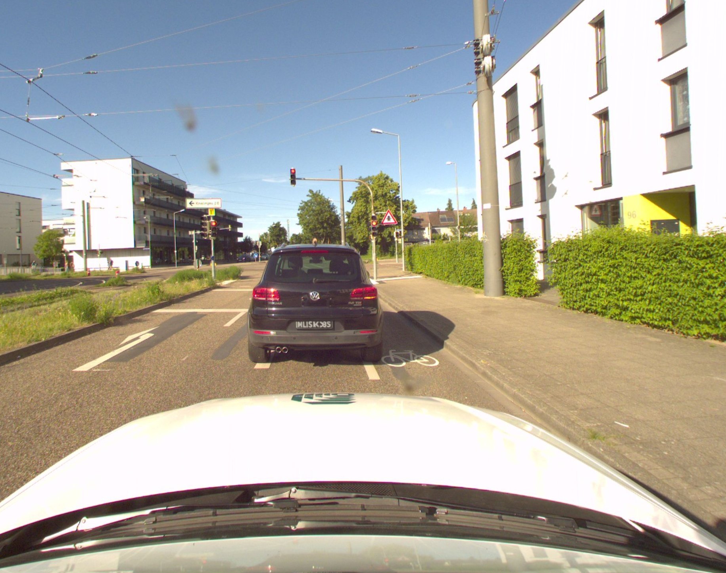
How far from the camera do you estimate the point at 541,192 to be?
1559cm

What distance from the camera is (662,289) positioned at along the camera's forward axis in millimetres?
6557

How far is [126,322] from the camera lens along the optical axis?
8098 millimetres

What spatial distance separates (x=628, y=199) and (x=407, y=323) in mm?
7747

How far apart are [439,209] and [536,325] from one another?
7375 centimetres

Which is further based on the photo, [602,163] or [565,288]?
[602,163]

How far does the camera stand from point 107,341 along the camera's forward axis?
6313 millimetres

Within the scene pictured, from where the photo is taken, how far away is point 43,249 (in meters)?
52.7

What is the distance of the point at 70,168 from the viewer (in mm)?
50795

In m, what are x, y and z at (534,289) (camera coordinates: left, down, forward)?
(-4.56, 0.01, 11.18)

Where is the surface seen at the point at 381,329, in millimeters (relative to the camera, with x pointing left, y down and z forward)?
(-184, 512, 4934)

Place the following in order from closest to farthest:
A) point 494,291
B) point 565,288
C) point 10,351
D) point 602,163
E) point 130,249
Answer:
point 10,351
point 565,288
point 494,291
point 602,163
point 130,249

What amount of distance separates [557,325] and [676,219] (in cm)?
698

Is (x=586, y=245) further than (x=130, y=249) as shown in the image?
No

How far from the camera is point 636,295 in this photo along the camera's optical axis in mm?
7163

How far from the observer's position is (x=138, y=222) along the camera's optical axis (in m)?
52.6

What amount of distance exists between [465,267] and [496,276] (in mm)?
2804

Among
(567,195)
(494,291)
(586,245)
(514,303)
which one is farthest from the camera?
(567,195)

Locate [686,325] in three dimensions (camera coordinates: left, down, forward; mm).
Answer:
(-4760, 523, 6489)

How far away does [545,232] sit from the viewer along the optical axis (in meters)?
16.0

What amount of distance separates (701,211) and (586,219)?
13.9 ft

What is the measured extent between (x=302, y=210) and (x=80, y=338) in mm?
62785
